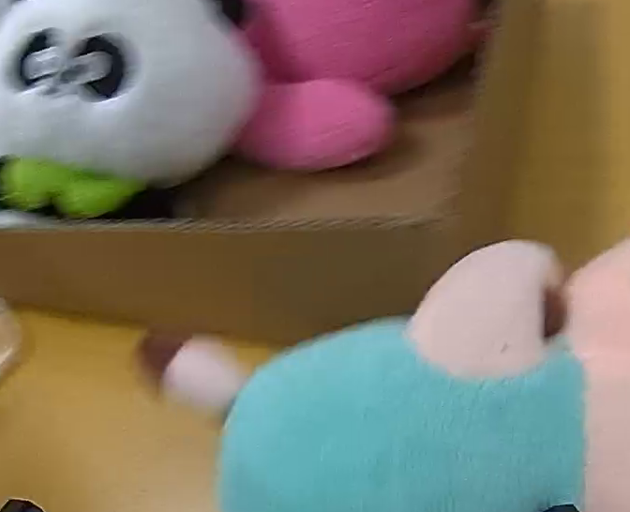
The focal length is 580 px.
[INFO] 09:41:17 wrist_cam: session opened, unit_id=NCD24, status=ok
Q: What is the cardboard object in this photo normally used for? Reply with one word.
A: Storage
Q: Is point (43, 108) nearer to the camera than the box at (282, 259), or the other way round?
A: The box at (282, 259).
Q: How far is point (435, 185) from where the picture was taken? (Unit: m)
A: 0.275 m.
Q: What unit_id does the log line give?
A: NCD24
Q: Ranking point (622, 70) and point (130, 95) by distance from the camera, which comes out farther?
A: Point (622, 70).
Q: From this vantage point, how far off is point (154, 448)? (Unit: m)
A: 0.227 m.
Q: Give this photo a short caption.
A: Plush toys in and beside a box
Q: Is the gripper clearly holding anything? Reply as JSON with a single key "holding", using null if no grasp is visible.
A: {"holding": null}
